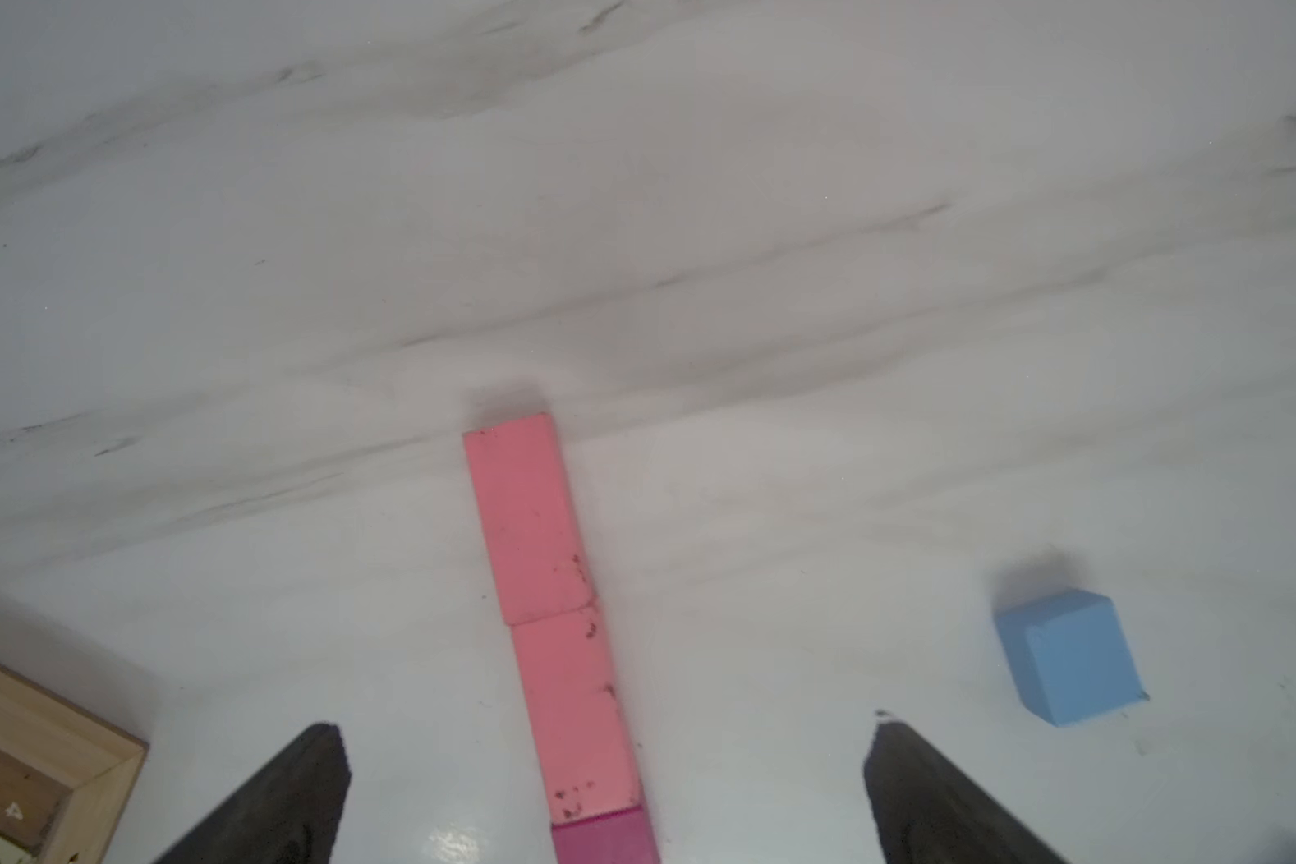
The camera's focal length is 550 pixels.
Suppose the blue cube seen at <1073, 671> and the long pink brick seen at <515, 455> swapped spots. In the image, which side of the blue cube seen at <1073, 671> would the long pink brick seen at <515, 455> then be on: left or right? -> right
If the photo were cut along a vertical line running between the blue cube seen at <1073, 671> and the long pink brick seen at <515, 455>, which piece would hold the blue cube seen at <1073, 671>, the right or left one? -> right
